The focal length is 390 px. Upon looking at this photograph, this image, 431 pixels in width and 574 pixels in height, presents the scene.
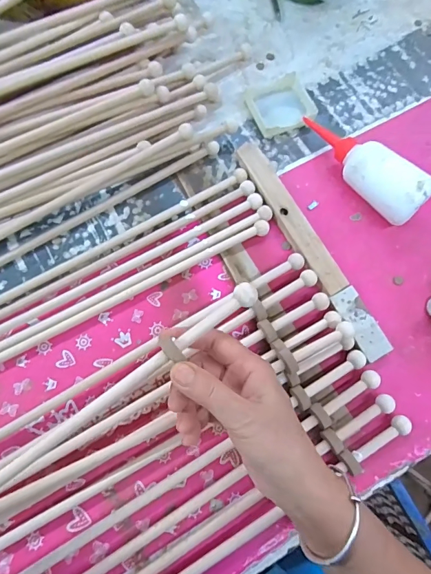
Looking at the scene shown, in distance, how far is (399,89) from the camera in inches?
20.92

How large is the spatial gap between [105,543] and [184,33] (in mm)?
578

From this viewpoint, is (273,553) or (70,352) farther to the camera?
(70,352)

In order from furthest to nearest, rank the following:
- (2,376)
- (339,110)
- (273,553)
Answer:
(339,110) > (2,376) > (273,553)

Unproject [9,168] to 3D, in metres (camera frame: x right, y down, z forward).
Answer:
(-0.234, -0.135, 0.443)

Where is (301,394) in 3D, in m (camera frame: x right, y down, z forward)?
(0.087, 0.109, 0.395)

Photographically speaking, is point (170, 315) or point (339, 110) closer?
point (170, 315)

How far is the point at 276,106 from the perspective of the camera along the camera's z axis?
514 millimetres

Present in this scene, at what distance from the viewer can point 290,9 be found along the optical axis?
0.56 metres

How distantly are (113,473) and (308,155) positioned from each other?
432 millimetres

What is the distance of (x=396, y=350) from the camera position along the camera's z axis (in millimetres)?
428

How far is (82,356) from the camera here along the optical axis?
0.42 metres

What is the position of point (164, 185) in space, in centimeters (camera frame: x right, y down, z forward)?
(-6.3, -12.6, 48.1)

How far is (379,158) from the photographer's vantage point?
43.5cm

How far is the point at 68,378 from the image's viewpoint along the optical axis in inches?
16.20

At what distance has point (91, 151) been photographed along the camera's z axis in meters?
0.47

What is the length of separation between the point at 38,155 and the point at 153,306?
0.22 meters

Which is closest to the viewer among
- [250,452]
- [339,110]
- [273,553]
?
[250,452]

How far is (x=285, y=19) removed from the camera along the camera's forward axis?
0.56 m

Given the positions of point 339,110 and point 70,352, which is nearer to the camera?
point 70,352

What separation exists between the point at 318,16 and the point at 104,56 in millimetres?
317

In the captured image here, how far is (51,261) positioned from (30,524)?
0.27m

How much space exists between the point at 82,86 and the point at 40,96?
51 millimetres
